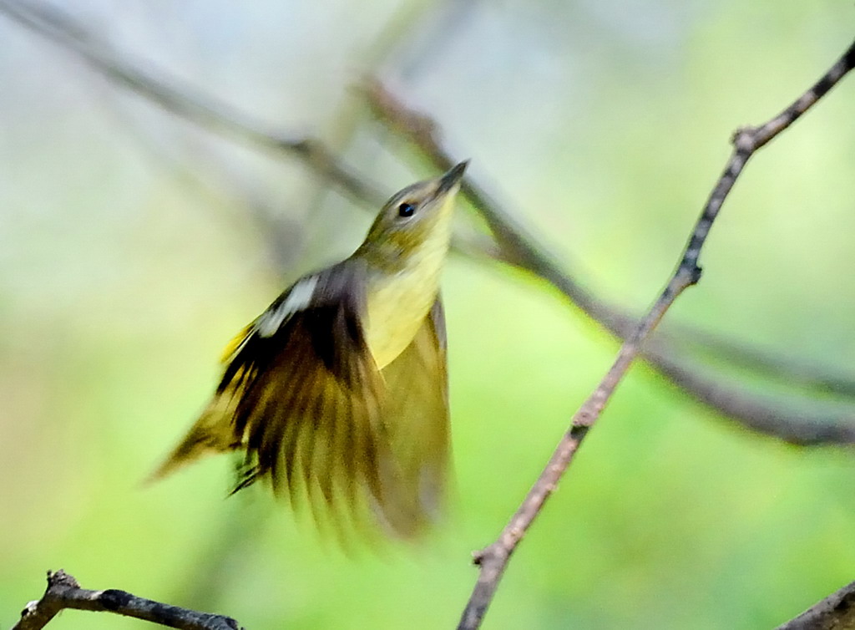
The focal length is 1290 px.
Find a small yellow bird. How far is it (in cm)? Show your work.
Pixel: (348, 378)
Edges: (291, 500), (463, 162)
Apparent size = √((463 - 291)² + (500 - 162)²) = 379 px
Actual size ≈ 10.5 cm
Depth = focal length × actual size / apparent size = 1290 × 10.5 / 379 = 35.7 cm
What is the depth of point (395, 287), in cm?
35.6
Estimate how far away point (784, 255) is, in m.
0.446
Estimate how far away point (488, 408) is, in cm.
44.1
